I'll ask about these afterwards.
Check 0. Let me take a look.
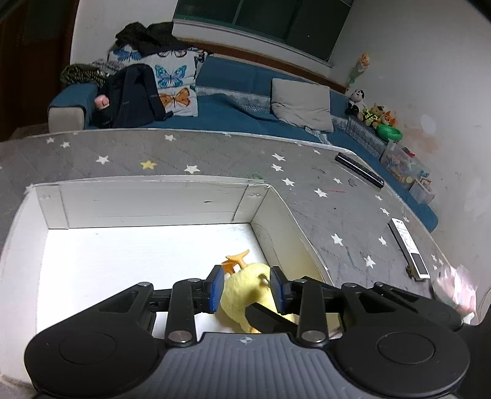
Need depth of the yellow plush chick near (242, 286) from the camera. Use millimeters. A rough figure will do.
189 millimeters

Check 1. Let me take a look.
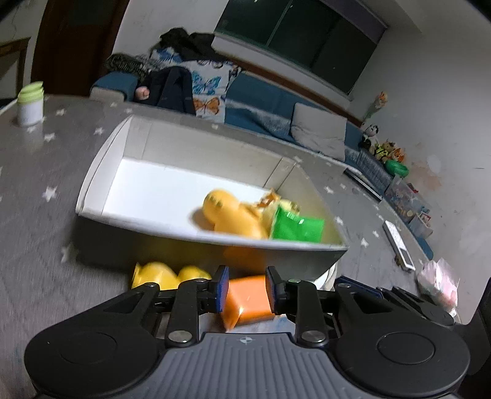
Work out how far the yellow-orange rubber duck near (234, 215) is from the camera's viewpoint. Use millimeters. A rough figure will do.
248 millimeters

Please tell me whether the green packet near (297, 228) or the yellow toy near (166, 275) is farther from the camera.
the green packet

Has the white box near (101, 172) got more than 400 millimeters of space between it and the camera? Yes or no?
no

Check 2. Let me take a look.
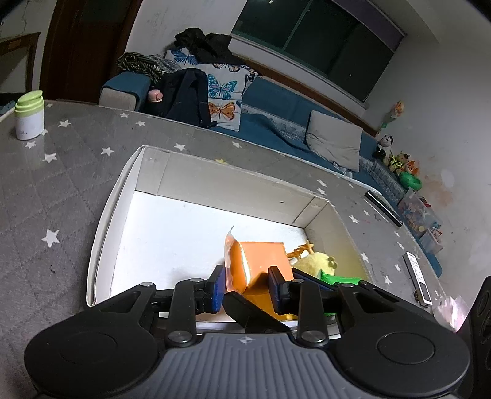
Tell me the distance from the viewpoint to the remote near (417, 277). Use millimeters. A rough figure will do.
423 millimeters

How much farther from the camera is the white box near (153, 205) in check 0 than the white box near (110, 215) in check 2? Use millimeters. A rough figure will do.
87 millimeters

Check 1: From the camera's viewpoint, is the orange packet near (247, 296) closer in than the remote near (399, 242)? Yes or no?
yes

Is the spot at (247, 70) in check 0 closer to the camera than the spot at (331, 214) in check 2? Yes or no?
no

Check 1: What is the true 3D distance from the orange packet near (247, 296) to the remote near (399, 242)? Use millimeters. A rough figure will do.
467 millimeters

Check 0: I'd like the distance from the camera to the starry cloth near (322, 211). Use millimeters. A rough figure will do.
395 millimeters

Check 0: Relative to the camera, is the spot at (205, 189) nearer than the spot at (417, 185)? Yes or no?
yes

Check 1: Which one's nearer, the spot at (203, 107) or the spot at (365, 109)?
the spot at (203, 107)

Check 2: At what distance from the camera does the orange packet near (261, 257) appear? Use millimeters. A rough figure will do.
177 millimeters

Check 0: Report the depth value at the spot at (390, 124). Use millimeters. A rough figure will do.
1842 millimeters

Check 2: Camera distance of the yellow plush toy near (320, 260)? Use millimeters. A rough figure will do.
250 millimeters

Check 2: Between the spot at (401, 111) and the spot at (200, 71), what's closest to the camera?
the spot at (200, 71)

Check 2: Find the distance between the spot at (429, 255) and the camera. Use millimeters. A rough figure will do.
1478 millimeters

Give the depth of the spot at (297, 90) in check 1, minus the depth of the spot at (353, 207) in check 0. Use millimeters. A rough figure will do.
1699 millimeters

